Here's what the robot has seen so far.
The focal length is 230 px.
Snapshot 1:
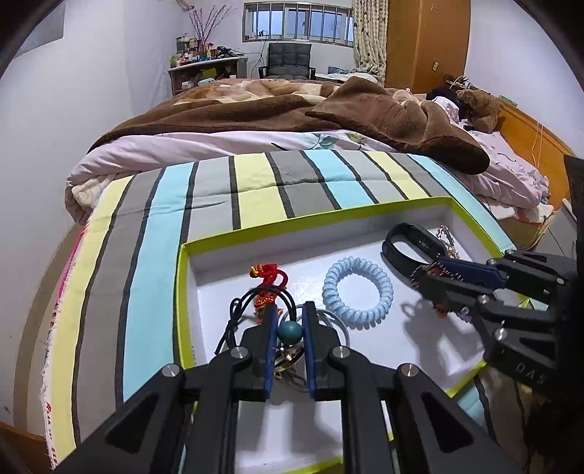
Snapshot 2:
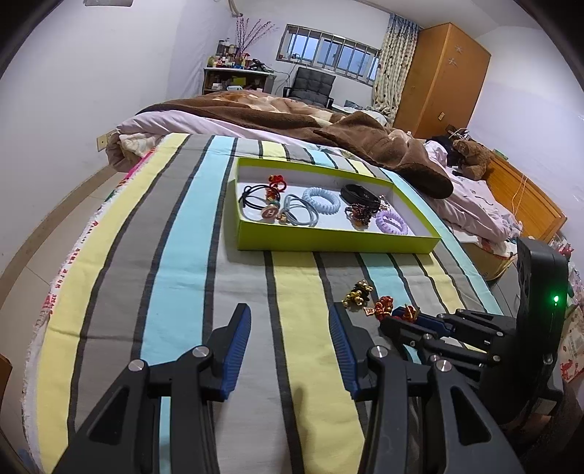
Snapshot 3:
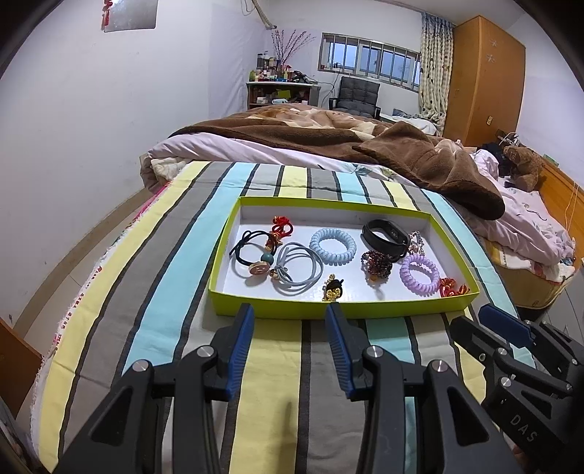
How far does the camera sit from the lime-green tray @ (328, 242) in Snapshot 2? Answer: ~22.4 centimeters
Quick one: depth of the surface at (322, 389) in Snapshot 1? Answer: ~6.6 centimeters
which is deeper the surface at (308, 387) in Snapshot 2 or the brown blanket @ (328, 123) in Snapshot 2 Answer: the brown blanket @ (328, 123) in Snapshot 2
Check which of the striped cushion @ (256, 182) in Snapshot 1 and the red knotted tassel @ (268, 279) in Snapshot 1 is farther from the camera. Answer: the striped cushion
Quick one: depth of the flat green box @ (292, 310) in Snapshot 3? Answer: ~17.6 centimeters
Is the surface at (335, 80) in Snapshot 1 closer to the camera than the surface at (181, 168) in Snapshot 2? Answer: no
